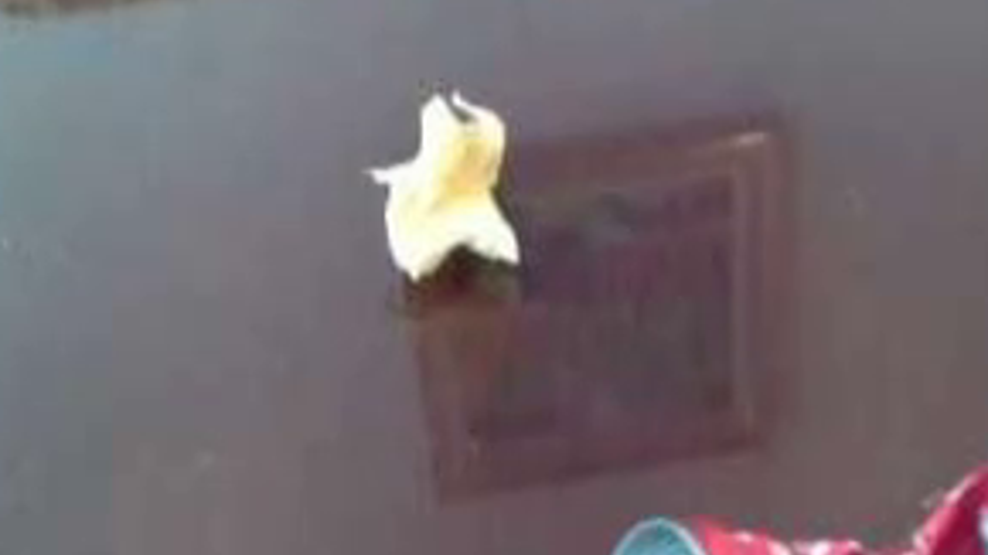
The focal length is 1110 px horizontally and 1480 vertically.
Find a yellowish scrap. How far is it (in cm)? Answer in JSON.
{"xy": [444, 192], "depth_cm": 39.7}
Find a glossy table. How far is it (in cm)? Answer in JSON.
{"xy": [25, 451], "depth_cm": 34.6}
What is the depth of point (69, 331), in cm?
38.6
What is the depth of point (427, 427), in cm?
34.6
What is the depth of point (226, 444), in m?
0.344
